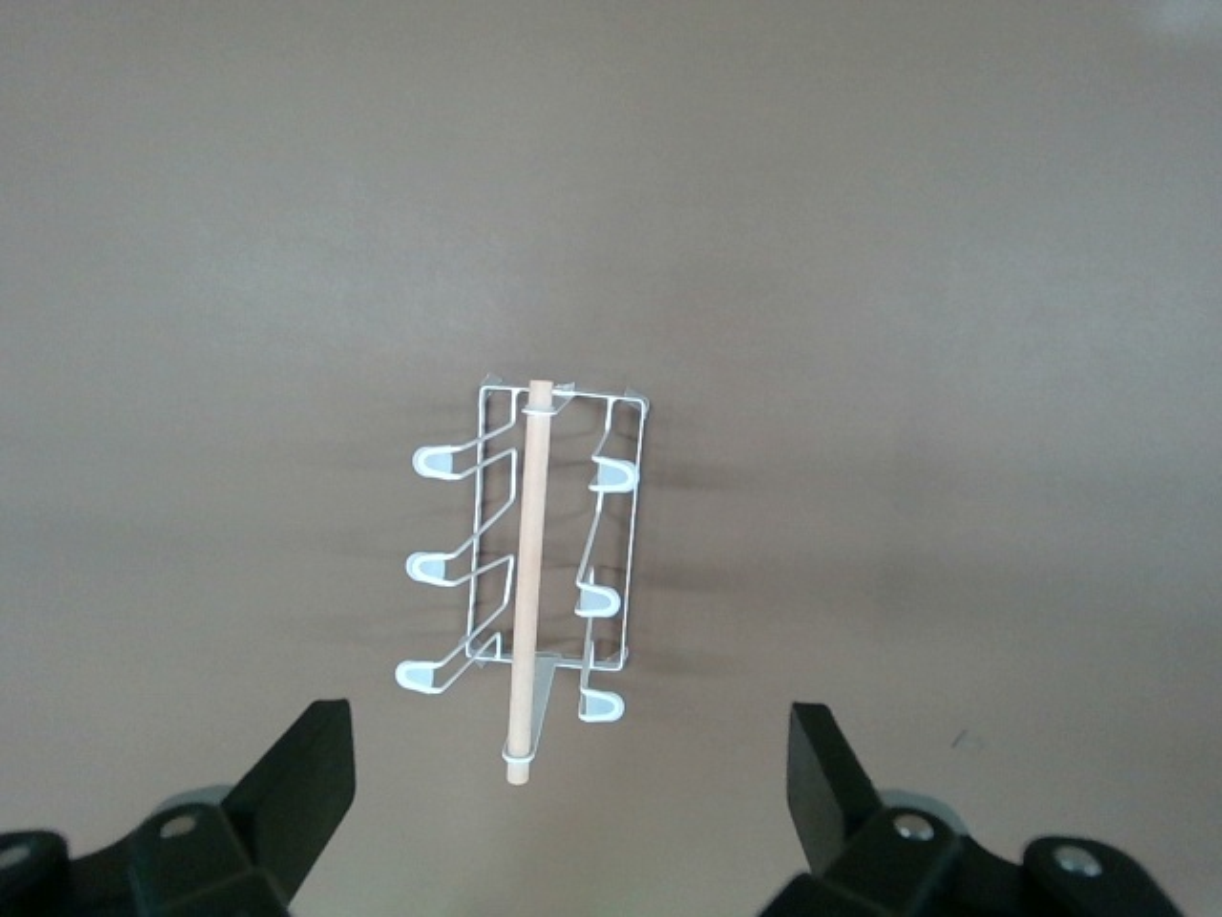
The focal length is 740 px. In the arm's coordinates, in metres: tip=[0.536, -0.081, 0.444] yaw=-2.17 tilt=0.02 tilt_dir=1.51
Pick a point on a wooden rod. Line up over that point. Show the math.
Wooden rod: pixel (541, 390)
Going straight down, the gripper lands at: (615, 488)
Offset right in the image ≈ -0.037 m
Offset up in the image ≈ 0.080 m
Image right, in the arm's axes = (cos(yaw), sin(yaw)) = (cos(-2.17), sin(-2.17)) = (-0.564, -0.826)
Image up, in the arm's axes = (-sin(yaw), cos(yaw)) = (0.826, -0.564)
Move = offset right · image right + offset up · image up = -0.037 · (-0.564, -0.826) + 0.080 · (0.826, -0.564) = (0.087, -0.015) m
Goal = tip + move = (0.536, -0.081) + (0.087, -0.015) = (0.623, -0.096) m
Length of the move = √(0.087² + (-0.015)²) = 0.088 m
Lined up already (within 0.02 m)? 0.088 ≥ 0.02, so no
